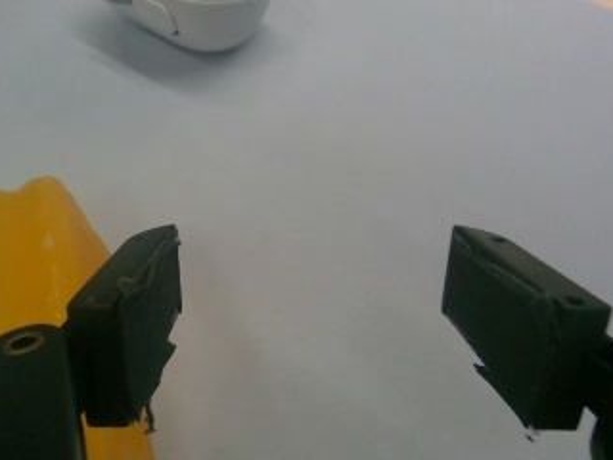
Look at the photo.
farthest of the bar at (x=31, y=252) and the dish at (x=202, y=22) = The dish
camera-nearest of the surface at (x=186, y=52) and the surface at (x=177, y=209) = The surface at (x=177, y=209)
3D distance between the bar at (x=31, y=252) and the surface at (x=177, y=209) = 0.097 m
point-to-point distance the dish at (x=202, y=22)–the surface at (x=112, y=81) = 0.074 m
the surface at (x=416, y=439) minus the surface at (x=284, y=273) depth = -0.034 m
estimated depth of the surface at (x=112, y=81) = 0.267 m
